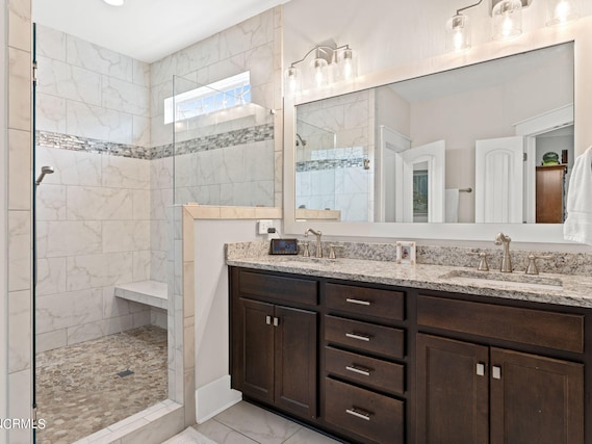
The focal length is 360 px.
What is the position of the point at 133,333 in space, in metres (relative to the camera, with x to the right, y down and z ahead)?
(-1.59, 1.09, 3.44)

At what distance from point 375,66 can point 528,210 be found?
127 cm

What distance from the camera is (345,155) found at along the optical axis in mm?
2487

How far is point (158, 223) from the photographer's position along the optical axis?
3.67m

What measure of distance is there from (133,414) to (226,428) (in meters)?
0.52

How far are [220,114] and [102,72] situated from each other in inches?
60.6

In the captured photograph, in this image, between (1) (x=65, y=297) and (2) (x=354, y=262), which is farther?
(1) (x=65, y=297)

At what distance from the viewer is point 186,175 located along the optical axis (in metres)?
2.56

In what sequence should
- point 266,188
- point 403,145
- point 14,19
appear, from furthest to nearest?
1. point 266,188
2. point 403,145
3. point 14,19

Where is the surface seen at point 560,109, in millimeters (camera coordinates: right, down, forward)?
(1283, -547, 1779)

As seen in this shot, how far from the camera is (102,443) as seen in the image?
164 centimetres

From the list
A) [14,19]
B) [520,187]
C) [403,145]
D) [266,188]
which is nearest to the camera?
[14,19]

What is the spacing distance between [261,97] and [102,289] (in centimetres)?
232

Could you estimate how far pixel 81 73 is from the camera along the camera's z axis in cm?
320

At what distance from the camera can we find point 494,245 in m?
1.93

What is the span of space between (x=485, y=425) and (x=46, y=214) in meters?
3.40

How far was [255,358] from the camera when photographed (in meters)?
2.16

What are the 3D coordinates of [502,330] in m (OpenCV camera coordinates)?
(0.79, 0.42, 1.41)

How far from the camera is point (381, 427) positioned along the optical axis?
168cm

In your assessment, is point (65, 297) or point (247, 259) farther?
point (65, 297)

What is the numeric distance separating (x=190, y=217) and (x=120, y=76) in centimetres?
234

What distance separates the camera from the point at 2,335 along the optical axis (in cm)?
107
